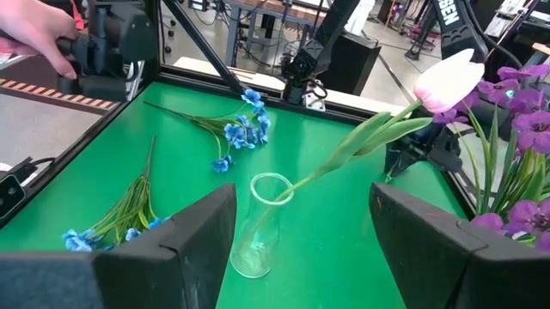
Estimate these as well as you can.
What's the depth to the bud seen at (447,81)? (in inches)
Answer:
Close to 7.8 in.
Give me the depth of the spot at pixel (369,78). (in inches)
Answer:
133.0 in or so.
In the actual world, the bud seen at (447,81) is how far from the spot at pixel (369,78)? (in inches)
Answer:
Estimated: 136.0 in.
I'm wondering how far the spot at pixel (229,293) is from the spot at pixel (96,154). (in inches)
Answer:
My estimate is 12.8 in.
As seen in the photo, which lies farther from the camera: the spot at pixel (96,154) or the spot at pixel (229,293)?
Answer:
I think the spot at pixel (96,154).
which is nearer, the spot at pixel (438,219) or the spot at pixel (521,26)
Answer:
I'd say the spot at pixel (438,219).
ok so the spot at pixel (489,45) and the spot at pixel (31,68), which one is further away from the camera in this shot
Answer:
The spot at pixel (31,68) is farther.
